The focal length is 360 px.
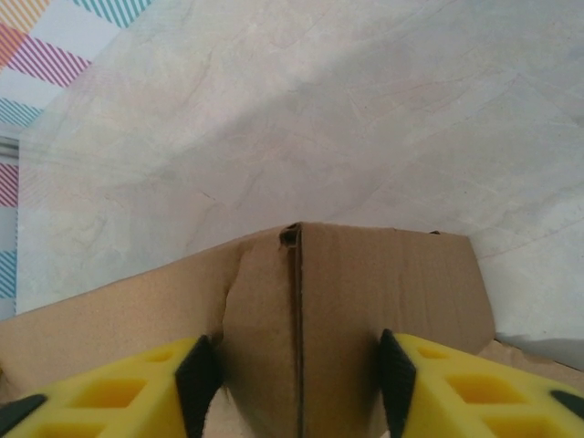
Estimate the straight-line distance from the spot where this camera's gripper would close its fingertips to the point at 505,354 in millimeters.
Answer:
140

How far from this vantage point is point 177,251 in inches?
13.84

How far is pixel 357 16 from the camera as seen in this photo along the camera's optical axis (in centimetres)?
24.9

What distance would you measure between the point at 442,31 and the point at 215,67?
205mm

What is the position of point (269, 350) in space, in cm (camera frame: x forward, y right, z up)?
(8.3, -0.4, -3.0)

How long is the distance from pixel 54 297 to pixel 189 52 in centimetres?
40.3

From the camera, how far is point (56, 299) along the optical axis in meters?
0.517

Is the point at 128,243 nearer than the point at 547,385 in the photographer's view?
No

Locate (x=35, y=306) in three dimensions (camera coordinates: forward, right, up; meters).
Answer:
(0.562, -0.400, -0.136)

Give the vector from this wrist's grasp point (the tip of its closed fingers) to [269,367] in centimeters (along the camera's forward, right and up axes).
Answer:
(-0.9, -0.6, 0.1)

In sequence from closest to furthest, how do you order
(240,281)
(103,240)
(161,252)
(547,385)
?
1. (547,385)
2. (240,281)
3. (161,252)
4. (103,240)

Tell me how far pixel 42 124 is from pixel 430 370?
721 millimetres

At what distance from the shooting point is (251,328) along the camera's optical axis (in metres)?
0.087

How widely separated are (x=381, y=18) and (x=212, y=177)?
0.612 ft

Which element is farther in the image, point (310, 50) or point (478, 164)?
point (310, 50)

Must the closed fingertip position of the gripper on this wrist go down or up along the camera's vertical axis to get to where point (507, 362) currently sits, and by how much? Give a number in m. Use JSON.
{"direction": "down", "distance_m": 0.035}

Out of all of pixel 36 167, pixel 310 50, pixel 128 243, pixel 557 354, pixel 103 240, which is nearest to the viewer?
pixel 557 354

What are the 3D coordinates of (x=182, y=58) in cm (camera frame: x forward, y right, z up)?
(37.0, -10.9, 16.8)

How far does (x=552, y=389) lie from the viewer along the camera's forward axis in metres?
0.062

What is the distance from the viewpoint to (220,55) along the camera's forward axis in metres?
0.335

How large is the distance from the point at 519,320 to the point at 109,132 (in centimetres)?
46.9

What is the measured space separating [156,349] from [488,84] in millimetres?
209

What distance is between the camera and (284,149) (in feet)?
0.918

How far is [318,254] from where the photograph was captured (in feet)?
0.281

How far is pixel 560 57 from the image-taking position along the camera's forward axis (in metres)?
0.177

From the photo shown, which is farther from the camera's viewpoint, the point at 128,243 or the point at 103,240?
the point at 103,240

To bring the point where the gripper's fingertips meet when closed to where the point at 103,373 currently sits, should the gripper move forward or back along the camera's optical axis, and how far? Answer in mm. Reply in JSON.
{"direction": "back", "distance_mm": 23}
